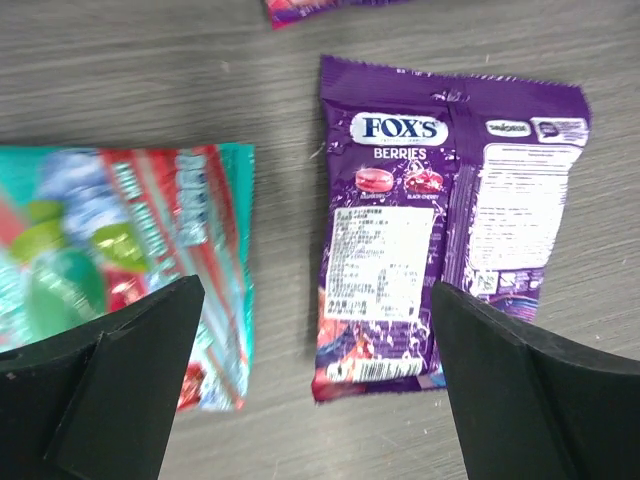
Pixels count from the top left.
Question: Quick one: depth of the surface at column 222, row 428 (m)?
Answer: In camera coordinates, the surface at column 222, row 428 has a depth of 0.228 metres.

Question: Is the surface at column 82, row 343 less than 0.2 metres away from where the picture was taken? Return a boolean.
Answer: True

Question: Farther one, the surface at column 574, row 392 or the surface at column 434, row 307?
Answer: Between the surface at column 574, row 392 and the surface at column 434, row 307, the object deeper in the scene is the surface at column 434, row 307.

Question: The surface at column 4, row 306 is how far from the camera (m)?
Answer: Along the camera's viewing axis, the surface at column 4, row 306 is 0.155 metres out.

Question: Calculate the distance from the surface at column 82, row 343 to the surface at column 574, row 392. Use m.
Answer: The actual distance between the surface at column 82, row 343 and the surface at column 574, row 392 is close to 0.095 metres.

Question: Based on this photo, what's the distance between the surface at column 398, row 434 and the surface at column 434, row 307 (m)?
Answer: A straight line from the surface at column 398, row 434 to the surface at column 434, row 307 would be 0.154 metres long.

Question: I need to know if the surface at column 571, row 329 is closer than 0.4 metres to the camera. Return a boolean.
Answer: True

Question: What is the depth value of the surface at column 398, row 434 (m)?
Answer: In this image, the depth of the surface at column 398, row 434 is roughly 0.258 metres.

